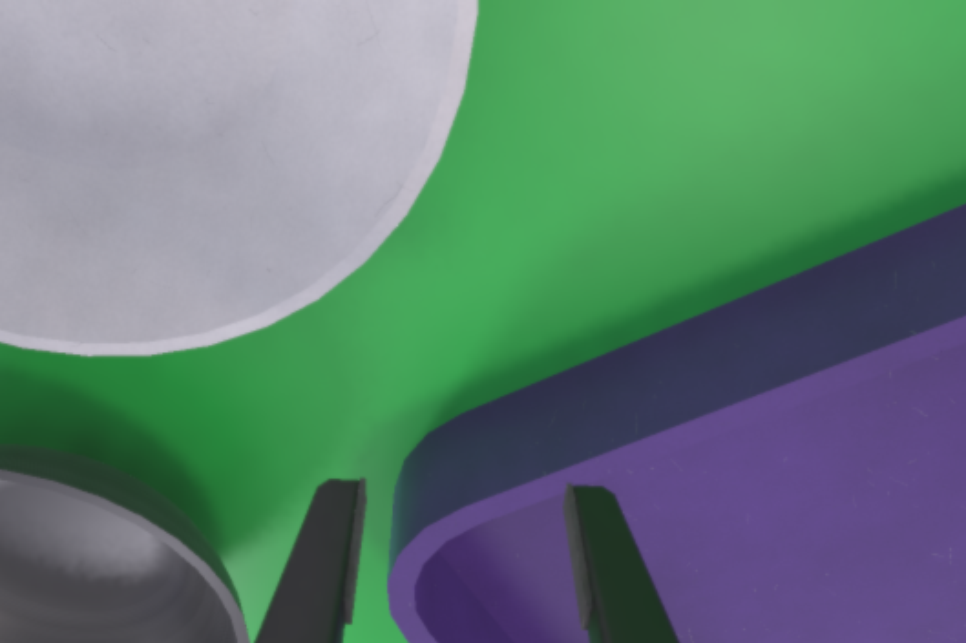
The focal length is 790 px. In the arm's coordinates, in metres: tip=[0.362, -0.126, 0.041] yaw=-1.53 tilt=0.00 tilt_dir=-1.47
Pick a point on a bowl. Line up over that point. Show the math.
Bowl: pixel (39, 592)
Spot straight below the gripper: (460, 273)
Gap right in the image: about -0.116 m
Gap up in the image: about -0.106 m
Image right, in the arm's axes = (cos(yaw), sin(yaw)) = (cos(-1.53), sin(-1.53)) = (0.041, -0.999)
Image up, in the arm's axes = (-sin(yaw), cos(yaw)) = (0.999, 0.041)
Move = gap right * image right + gap up * image up = -0.116 * (0.041, -0.999) + (-0.106) * (0.999, 0.041) = (-0.111, 0.112) m
Goal = tip + move = (0.362, -0.126) + (-0.111, 0.112) = (0.251, -0.014) m
Length of the move = sqrt((-0.111)^2 + 0.112^2) = 0.158 m
Already lined up (within 0.02 m)? 0.158 >= 0.02, so no
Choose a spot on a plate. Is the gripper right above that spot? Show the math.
Plate: pixel (152, 77)
Spot straight below the gripper: (460, 273)
Gap right in the image: about -0.059 m
Gap up in the image: about 0.043 m
Image right, in the arm's axes = (cos(yaw), sin(yaw)) = (cos(-1.53), sin(-1.53)) = (0.041, -0.999)
Image up, in the arm's axes = (-sin(yaw), cos(yaw)) = (0.999, 0.041)
Move = gap right * image right + gap up * image up = -0.059 * (0.041, -0.999) + 0.043 * (0.999, 0.041) = (0.041, 0.061) m
Goal = tip + move = (0.362, -0.126) + (0.041, 0.061) = (0.403, -0.065) m
Length of the move = sqrt(0.041^2 + 0.061^2) = 0.073 m
Lined up (within 0.02 m)? 0.073 >= 0.02, so no
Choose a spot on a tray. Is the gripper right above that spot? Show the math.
Tray: pixel (773, 517)
Spot straight below the gripper: (460, 273)
Gap right in the image: about 0.085 m
Gap up in the image: about -0.072 m
Image right, in the arm's axes = (cos(yaw), sin(yaw)) = (cos(-1.53), sin(-1.53)) = (0.041, -0.999)
Image up, in the arm's axes = (-sin(yaw), cos(yaw)) = (0.999, 0.041)
Move = gap right * image right + gap up * image up = 0.085 * (0.041, -0.999) + (-0.072) * (0.999, 0.041) = (-0.068, -0.088) m
Goal = tip + move = (0.362, -0.126) + (-0.068, -0.088) = (0.294, -0.214) m
Length of the move = sqrt((-0.068)^2 + (-0.088)^2) = 0.111 m
Lined up (within 0.02 m)? 0.111 >= 0.02, so no
